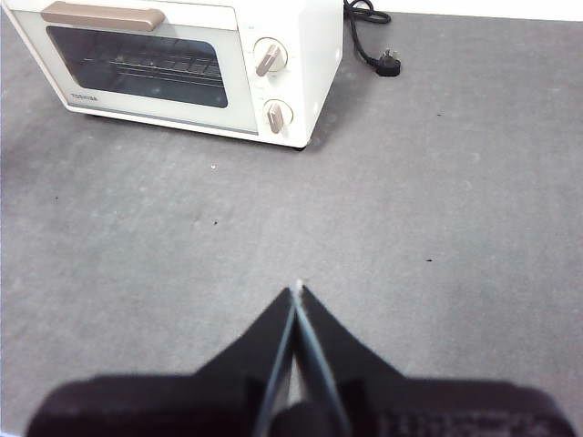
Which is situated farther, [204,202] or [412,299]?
[204,202]

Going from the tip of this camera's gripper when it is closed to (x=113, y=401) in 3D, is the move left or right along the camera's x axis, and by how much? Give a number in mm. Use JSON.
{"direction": "left", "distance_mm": 24}

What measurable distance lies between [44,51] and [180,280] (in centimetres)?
34.1

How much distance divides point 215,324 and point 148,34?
0.322 meters

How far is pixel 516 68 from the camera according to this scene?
636 mm

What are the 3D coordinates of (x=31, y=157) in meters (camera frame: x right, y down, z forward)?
(-0.375, -0.084, 0.578)

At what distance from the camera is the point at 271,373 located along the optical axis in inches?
3.20

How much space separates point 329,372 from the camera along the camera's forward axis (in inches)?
3.19

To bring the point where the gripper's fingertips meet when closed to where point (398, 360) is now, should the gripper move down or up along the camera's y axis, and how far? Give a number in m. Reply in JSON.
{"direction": "down", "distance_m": 0.108}

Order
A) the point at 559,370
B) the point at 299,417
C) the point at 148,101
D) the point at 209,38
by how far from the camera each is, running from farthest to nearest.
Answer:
the point at 148,101 → the point at 209,38 → the point at 559,370 → the point at 299,417

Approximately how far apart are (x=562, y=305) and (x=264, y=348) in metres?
0.417

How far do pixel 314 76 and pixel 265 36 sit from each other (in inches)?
3.68

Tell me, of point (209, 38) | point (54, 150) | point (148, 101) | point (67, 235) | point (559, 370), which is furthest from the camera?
point (54, 150)

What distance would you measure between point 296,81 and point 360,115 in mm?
176

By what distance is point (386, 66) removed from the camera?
0.638 meters

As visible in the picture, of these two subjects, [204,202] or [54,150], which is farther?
[54,150]

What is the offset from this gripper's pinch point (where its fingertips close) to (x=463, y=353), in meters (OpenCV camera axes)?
(0.152, 0.101, 0.249)

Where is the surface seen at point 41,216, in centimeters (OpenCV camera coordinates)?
(-31.9, -0.1, 51.2)

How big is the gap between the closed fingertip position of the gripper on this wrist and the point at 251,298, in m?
0.305

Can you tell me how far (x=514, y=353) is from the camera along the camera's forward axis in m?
0.380

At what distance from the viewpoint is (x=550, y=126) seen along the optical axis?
21.88 inches

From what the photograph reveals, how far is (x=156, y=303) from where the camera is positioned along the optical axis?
432mm

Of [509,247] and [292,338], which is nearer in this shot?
[292,338]

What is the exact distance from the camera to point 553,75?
0.621 metres

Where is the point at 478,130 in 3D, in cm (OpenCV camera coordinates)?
(24.4, -11.8, 55.9)

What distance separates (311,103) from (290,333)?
0.432 m

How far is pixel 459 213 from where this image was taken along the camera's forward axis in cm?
47.8
